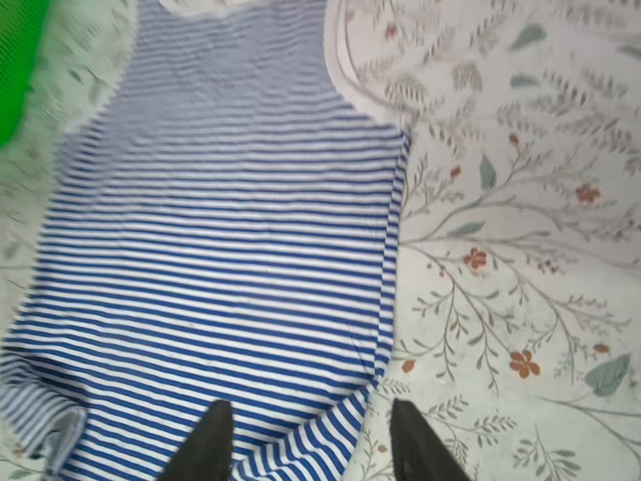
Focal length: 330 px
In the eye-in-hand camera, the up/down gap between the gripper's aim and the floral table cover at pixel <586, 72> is 3 inches up.
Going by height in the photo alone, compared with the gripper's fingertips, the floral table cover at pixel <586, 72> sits higher.
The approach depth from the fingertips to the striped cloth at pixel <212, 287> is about 8 inches.
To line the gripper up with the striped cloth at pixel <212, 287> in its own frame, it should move 4 inches to the left and 4 inches down.
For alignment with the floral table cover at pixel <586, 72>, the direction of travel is right.
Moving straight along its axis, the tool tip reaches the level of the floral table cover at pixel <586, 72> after 9 inches.
